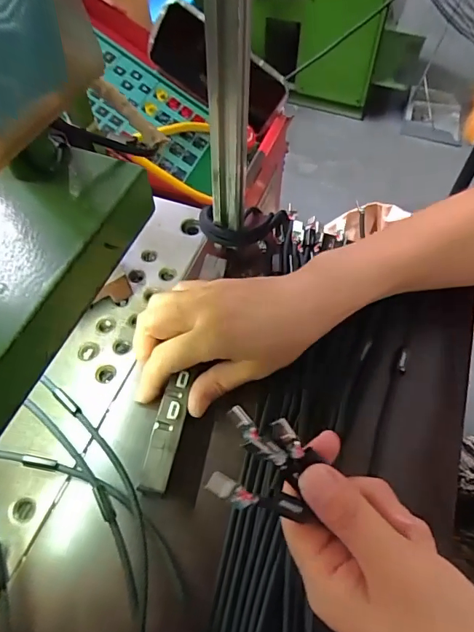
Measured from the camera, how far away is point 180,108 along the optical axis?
53.6cm

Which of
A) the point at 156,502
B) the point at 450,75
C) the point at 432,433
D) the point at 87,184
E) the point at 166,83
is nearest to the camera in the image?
the point at 87,184

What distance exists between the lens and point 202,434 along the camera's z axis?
0.296m

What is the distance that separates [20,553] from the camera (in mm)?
264

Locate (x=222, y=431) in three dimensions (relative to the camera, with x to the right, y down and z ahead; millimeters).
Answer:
(-10, 76, 299)

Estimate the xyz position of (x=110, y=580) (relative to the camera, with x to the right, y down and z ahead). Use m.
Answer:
(-0.071, 0.149, 0.256)

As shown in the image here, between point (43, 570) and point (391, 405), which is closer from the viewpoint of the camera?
point (43, 570)

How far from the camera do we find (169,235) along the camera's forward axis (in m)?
0.398

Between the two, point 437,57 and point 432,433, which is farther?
point 437,57

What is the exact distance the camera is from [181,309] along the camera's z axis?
0.293 m

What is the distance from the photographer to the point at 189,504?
280mm

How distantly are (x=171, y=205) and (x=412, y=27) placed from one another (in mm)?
2278

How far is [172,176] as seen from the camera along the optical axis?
1.563 ft

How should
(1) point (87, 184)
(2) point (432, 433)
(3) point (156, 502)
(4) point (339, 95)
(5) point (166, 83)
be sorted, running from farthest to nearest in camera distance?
(4) point (339, 95), (5) point (166, 83), (2) point (432, 433), (3) point (156, 502), (1) point (87, 184)

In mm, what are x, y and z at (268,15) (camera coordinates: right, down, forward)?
(137, -1316, 1918)

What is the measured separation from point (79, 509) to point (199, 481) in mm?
74

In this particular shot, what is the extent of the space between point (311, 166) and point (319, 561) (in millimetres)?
1764

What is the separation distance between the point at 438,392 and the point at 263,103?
0.416m

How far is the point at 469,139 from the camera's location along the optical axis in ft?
5.633

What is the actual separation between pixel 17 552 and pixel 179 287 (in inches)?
7.48

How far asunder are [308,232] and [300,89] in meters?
1.890

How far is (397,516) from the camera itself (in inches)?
8.17

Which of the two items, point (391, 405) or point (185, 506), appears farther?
point (391, 405)
